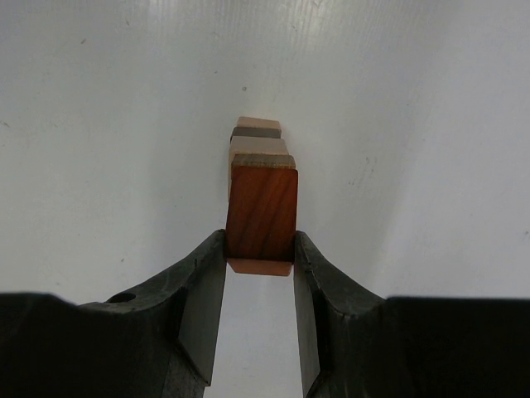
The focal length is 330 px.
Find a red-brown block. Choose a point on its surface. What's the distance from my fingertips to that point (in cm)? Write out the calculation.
Where the fingertips would meet: pixel (259, 237), depth ~ 14.9 cm
Red-brown block: pixel (263, 192), depth ~ 14.3 cm
Forward = object depth - fingertip depth = 14.3 - 14.9 = -0.6 cm
Right of the fingertips ~ 0.2 cm
Down from the fingertips ~ -2.0 cm
Distance = sqrt(forward**2 + right**2 + down**2) = sqrt((-0.6)**2 + 0.2**2 + (-2.0)**2) = 2.1 cm
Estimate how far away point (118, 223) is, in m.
0.27
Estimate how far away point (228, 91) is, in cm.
23.3
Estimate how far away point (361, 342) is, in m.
0.05
